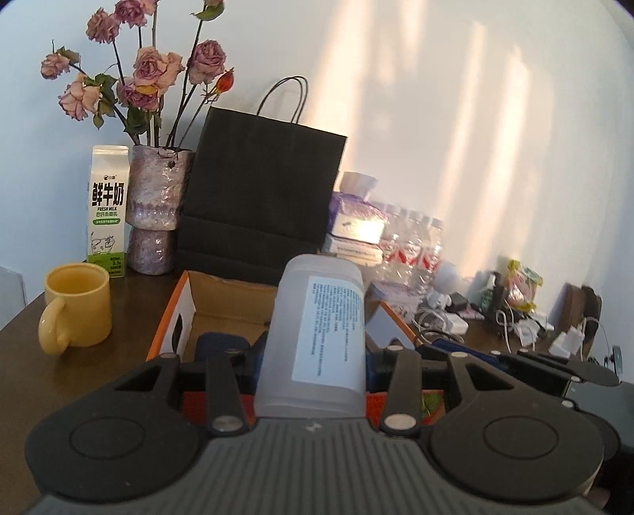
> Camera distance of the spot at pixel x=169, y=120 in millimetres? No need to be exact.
507 mm, roughly.
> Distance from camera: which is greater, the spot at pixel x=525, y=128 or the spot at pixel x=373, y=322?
The spot at pixel x=525, y=128 is further away.
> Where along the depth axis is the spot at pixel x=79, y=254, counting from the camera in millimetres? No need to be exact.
That's 565 mm.
